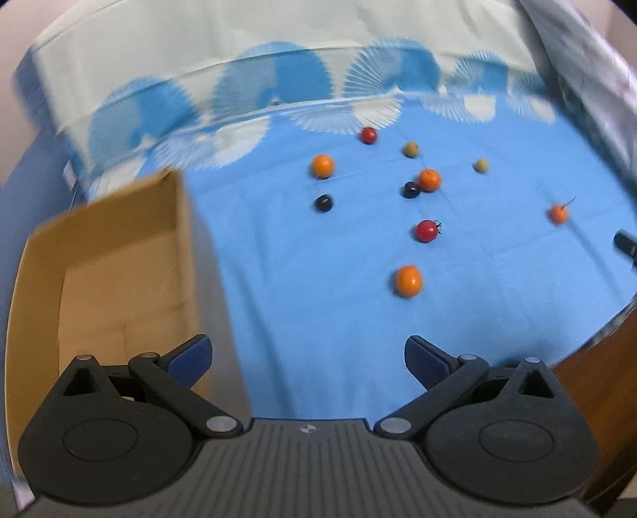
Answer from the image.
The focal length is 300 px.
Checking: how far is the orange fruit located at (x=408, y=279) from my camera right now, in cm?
33.6 centimeters
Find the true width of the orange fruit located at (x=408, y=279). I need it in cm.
3.4 centimeters
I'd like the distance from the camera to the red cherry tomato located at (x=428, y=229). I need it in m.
0.380 meters
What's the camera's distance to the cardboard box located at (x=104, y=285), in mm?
354 millimeters
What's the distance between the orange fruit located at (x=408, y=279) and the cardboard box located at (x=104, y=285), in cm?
41.3 centimeters
